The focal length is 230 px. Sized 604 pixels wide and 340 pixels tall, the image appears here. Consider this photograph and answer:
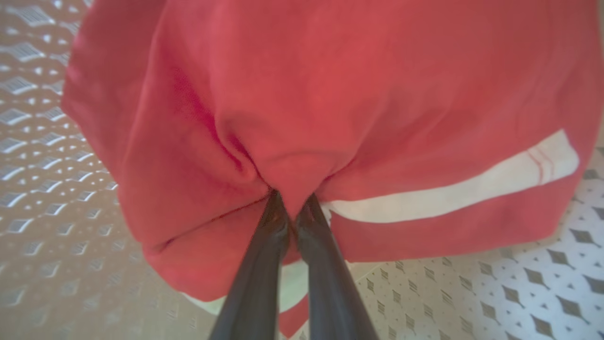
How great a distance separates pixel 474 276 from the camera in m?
0.120

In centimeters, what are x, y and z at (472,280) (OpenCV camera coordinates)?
(9.2, 6.3, 12.1)

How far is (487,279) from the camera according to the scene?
0.379 ft

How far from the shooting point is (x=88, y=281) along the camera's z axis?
0.119m

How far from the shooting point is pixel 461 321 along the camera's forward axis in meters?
0.115

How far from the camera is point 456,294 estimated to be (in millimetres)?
124

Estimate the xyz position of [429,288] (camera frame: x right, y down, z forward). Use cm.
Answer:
(7.8, 7.5, 13.7)

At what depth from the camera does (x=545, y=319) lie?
3.55 inches

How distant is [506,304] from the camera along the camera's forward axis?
0.104m

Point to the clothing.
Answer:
(339, 89)

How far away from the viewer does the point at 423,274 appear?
0.472ft
